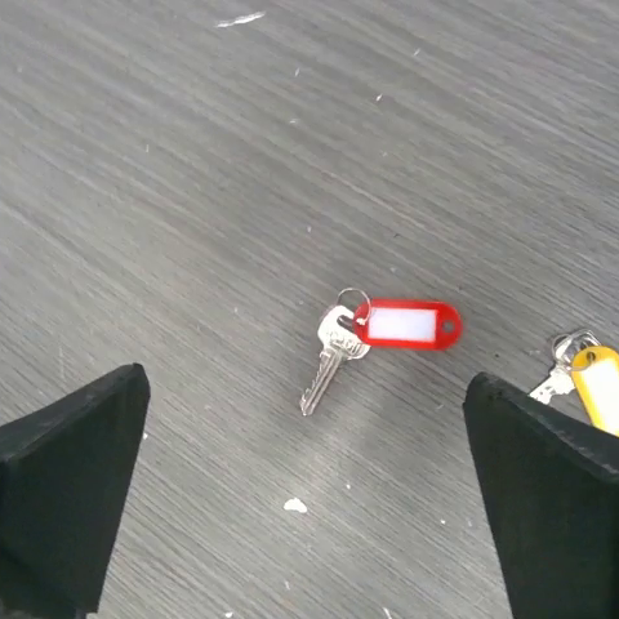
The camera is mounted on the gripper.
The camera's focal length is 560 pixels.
Given the fingertips' 0.061 m straight-line range, does the silver key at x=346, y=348 lie out of range?
A) No
B) Yes
-> B)
gripper goes 0.04 m forward, fingertips short of the red tag?
A) No
B) Yes
-> B)
is the red tag right of the gripper?
A) Yes
B) No
-> A)
